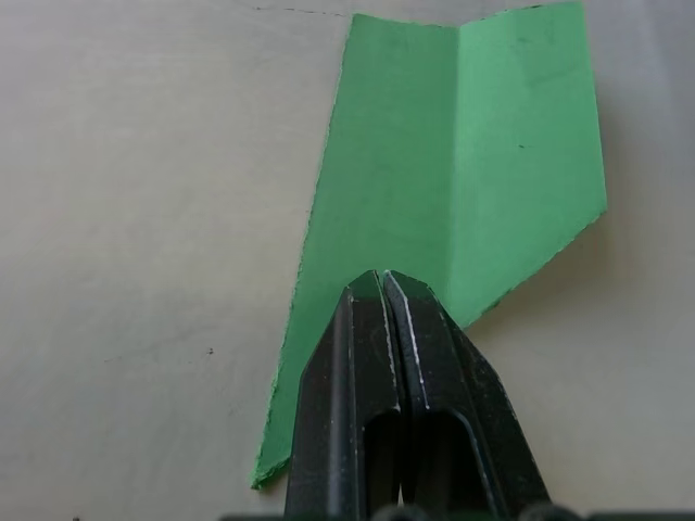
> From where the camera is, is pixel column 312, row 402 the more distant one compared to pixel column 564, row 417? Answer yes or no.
no
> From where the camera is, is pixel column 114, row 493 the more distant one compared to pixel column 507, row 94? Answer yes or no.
no
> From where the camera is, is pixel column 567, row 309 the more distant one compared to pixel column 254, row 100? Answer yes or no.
no
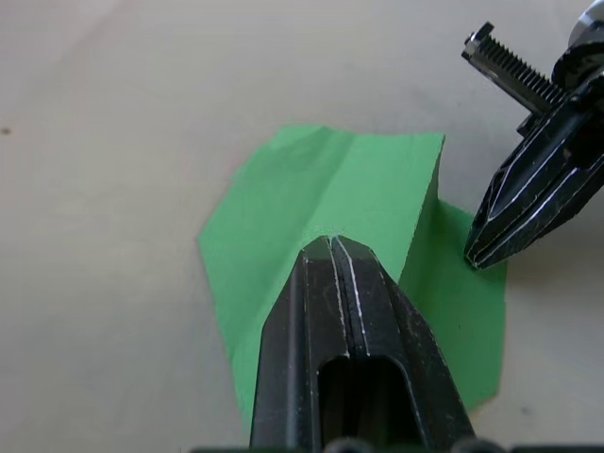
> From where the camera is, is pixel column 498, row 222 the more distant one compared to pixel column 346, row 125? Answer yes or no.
no
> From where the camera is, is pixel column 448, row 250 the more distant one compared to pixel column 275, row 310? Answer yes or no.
yes
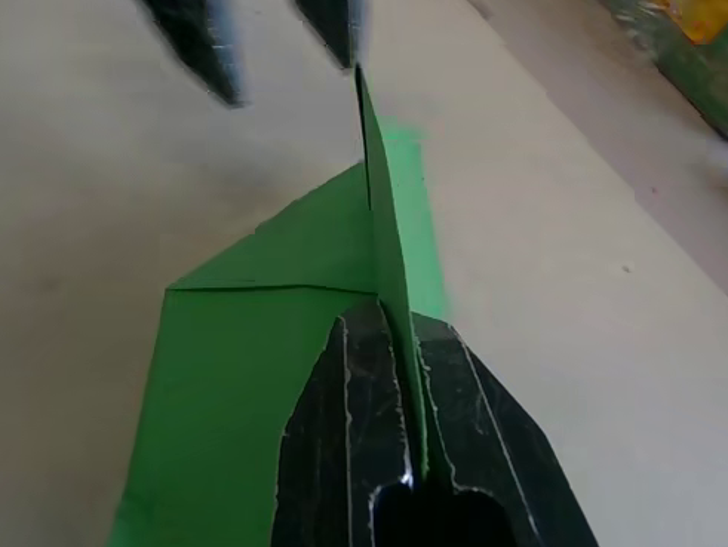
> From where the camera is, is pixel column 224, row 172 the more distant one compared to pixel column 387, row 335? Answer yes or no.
yes
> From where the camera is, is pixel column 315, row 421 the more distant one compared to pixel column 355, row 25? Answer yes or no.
no
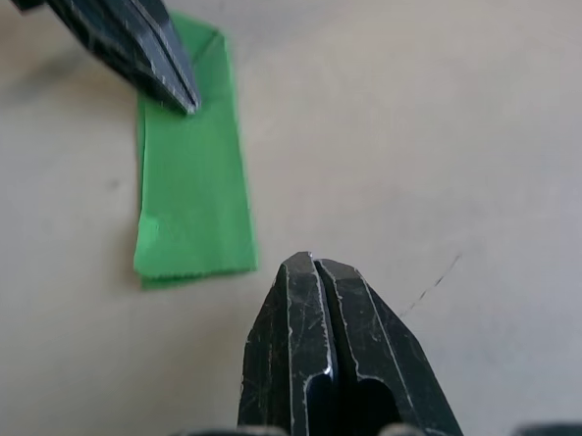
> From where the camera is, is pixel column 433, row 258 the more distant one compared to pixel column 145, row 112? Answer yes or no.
no
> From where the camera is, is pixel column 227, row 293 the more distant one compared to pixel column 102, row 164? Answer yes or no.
no
